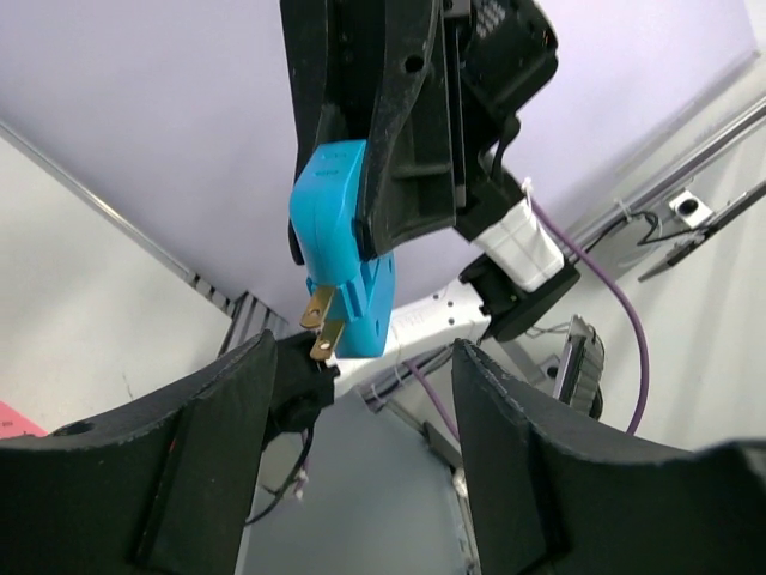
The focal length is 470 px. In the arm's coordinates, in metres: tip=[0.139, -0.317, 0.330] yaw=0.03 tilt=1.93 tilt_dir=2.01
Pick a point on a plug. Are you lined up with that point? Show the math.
Plug: at (341, 256)
Going straight down, the gripper lands at: (362, 346)
Error right in the image ≈ -0.026 m
Error up in the image ≈ -0.010 m, ignoring height (the point only appears above the landing spot because of the viewpoint)
Image right, in the arm's axes = (cos(yaw), sin(yaw)) = (cos(0.03), sin(0.03)) = (1.000, 0.030)
Image up, in the arm's axes = (-sin(yaw), cos(yaw)) = (-0.030, 1.000)
Move = error right × image right + error up × image up = -0.026 × (1.000, 0.030) + (-0.010) × (-0.030, 1.000) = (-0.026, -0.011) m
New position = tip + move = (0.139, -0.317) + (-0.026, -0.011) = (0.113, -0.328) m
Length of the move = √((-0.026)² + (-0.011)²) = 0.028 m
Lined up (within 0.02 m)? 0.028 ≥ 0.02, so no
